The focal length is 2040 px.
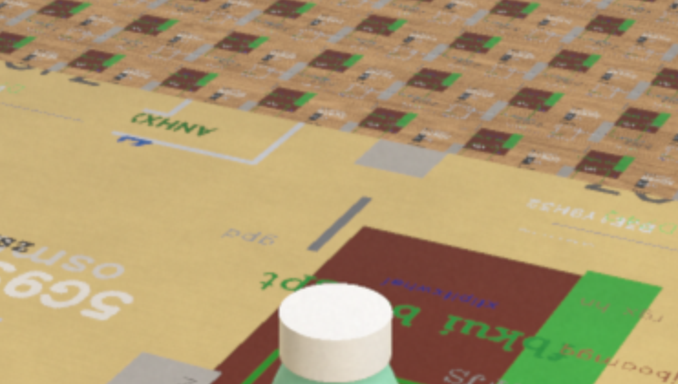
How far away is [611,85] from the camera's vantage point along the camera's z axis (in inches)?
114.38

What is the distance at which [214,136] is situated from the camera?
94.4cm

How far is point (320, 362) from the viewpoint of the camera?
0.533m

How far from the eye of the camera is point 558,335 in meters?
0.782

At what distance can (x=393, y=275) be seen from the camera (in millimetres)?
825
